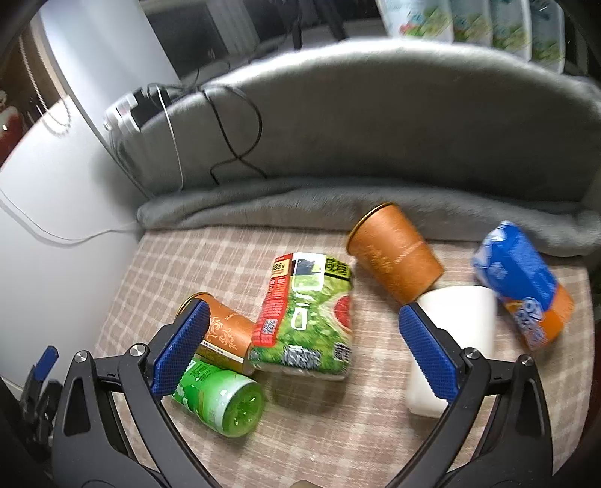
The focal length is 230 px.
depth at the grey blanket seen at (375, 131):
8.1 in
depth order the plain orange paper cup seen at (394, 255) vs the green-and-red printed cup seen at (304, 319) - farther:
the plain orange paper cup
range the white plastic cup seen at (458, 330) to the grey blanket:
7.6 in
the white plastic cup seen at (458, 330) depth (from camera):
4.7 in
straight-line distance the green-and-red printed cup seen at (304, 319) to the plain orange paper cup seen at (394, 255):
3.6 in
